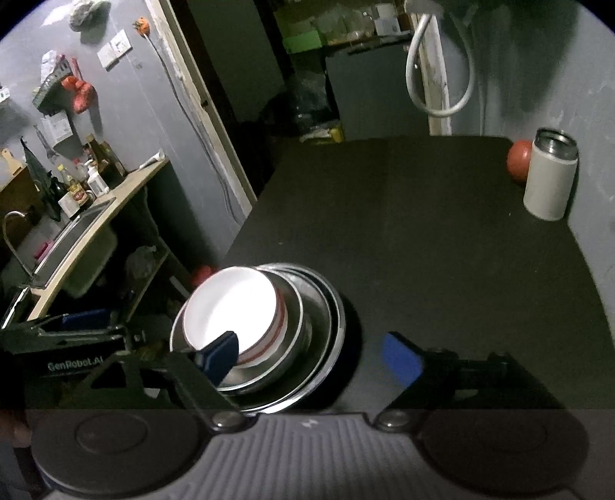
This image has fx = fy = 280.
In this picture, how far from the camera is the point at 451,98, in metres?
0.609 m
In this picture, how far from the camera is the point at 313,101, in metres?
1.545 m
In this picture, how far from the camera is the point at 407,199, in metres?
0.378 m
In this picture, how far from the camera is the point at 356,37, in metres?
1.417 m
In this picture, how far from the camera is the point at 225,164, in metres?
0.960 m
In this picture, how far from the camera is the point at 375,354, in metres?
0.244 m
The point at 132,290 — depth, in metres?
1.024 m
From the point at 451,98, how far is the point at 356,37, in metres?
1.321 m
